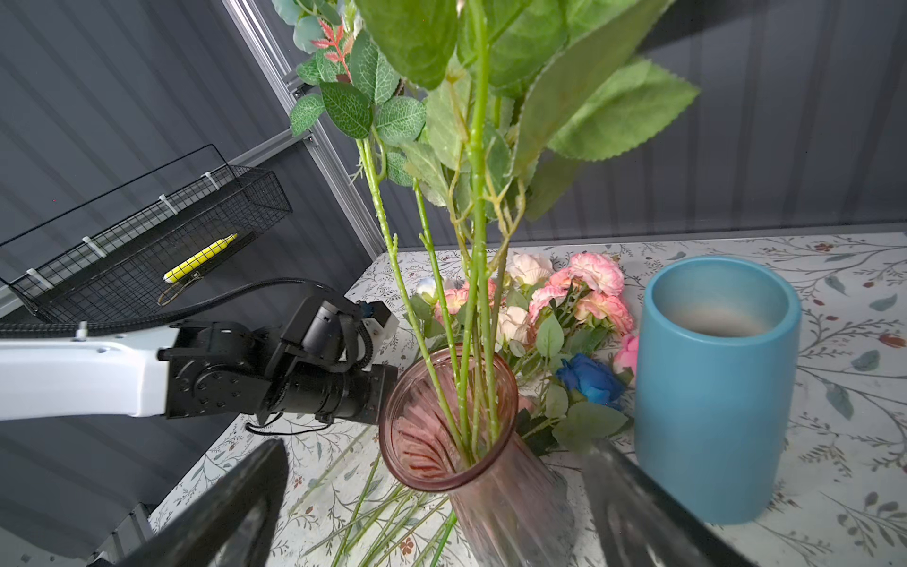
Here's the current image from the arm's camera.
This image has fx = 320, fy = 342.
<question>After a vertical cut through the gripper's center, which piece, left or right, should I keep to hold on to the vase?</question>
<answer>Right.</answer>
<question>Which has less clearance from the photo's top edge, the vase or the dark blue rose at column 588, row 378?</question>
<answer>The dark blue rose.</answer>
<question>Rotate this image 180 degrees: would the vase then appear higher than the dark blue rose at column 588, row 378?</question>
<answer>Yes.</answer>
